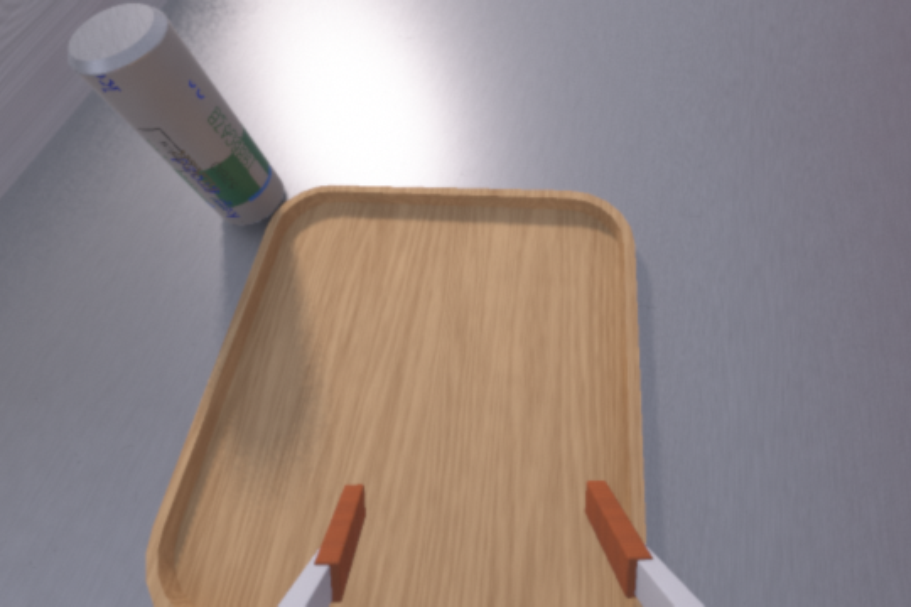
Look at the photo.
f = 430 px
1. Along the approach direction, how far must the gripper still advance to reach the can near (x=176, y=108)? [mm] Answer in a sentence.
The along-axis distance from the fingertips to the can near (x=176, y=108) works out to 91 millimetres.
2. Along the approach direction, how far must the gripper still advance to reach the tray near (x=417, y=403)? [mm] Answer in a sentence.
The along-axis distance from the fingertips to the tray near (x=417, y=403) works out to 73 millimetres.
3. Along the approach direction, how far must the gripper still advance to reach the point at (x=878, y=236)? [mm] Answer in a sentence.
The along-axis distance from the fingertips to the point at (x=878, y=236) works out to 98 millimetres.
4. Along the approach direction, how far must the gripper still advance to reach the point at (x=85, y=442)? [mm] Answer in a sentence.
The along-axis distance from the fingertips to the point at (x=85, y=442) works out to 90 millimetres.
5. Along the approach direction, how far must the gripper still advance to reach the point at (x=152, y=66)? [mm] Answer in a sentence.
The along-axis distance from the fingertips to the point at (x=152, y=66) works out to 74 millimetres.
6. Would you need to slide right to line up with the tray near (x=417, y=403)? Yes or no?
no
